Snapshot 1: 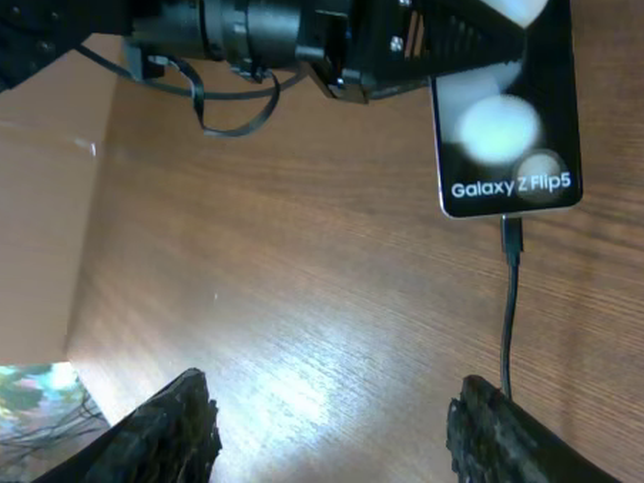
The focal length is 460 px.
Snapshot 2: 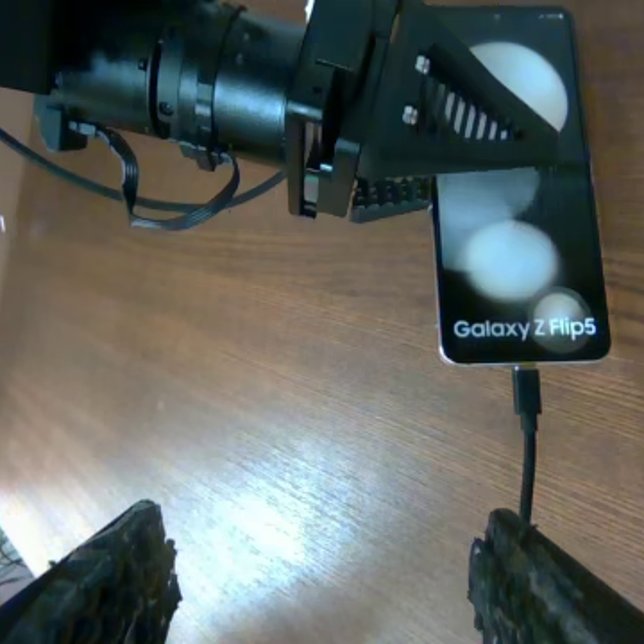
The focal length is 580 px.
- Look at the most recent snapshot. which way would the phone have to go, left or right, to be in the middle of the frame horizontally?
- Left.
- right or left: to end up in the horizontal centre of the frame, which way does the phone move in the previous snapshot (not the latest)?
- Left.
